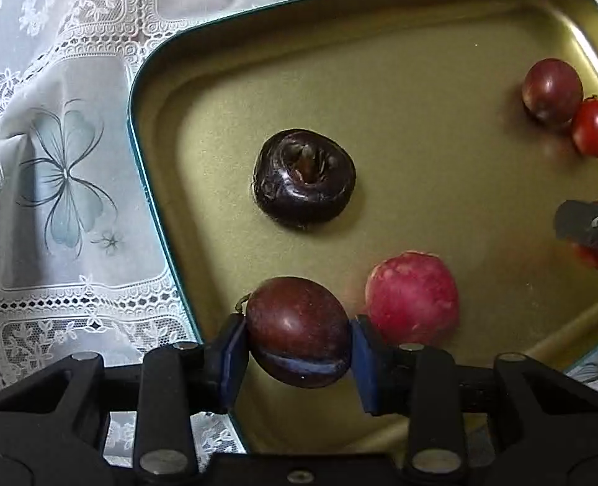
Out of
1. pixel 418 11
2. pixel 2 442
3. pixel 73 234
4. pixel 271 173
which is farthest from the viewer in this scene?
pixel 418 11

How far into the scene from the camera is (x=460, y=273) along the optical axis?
0.222m

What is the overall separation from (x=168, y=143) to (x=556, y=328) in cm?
22.4

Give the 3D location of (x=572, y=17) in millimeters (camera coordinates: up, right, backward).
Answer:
(156, 194, -256)

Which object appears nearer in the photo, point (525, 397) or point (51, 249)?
point (525, 397)

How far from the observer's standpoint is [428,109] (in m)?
0.234

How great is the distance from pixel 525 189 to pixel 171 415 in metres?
0.228

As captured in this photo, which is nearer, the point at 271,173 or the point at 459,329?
the point at 271,173

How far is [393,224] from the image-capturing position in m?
0.220

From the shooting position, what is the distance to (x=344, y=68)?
228 mm

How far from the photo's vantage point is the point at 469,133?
0.775 feet

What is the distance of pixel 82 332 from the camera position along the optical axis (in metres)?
0.213

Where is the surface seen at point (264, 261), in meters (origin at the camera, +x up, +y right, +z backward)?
(-0.008, -0.015, -0.207)

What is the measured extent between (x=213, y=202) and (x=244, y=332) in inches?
3.41

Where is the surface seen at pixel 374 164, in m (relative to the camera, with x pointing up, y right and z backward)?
(0.038, 0.037, -0.223)

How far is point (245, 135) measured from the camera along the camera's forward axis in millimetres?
214

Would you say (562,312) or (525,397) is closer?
(525,397)

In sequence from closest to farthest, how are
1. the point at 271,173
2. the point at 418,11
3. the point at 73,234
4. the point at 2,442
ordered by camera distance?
the point at 2,442 → the point at 271,173 → the point at 73,234 → the point at 418,11

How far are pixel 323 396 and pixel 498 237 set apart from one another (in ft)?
0.397

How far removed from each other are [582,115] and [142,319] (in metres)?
0.262

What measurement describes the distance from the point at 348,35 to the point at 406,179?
0.276ft

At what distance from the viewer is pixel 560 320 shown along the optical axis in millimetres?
226

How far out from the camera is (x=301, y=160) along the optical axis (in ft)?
0.631
